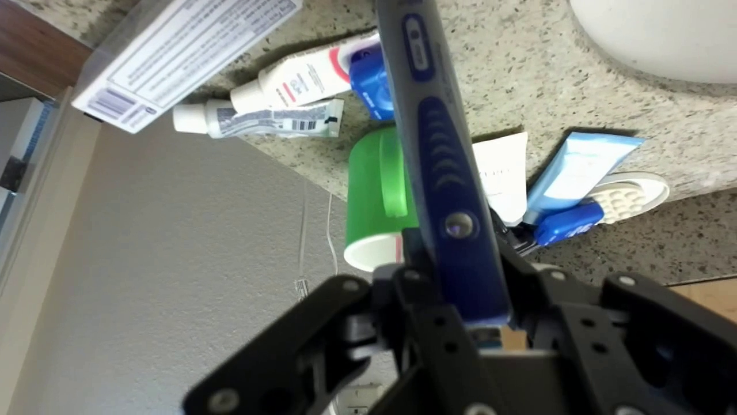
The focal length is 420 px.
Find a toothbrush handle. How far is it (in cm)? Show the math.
Location: (459, 240)
Endpoints: (407, 169), (472, 154)
Apparent size = √((472 − 407)² + (169 − 154)²) = 67 px
Actual size ≈ 2.3 cm
Distance from the camera = focal length × actual size / apparent size = 420 × 2.3 / 67 = 14.4 cm
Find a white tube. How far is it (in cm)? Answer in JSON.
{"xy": [306, 78], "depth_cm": 22.6}
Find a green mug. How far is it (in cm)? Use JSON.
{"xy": [382, 214], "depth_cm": 24.2}
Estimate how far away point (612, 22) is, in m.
0.216
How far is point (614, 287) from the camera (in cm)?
11.8
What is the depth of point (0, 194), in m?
1.380
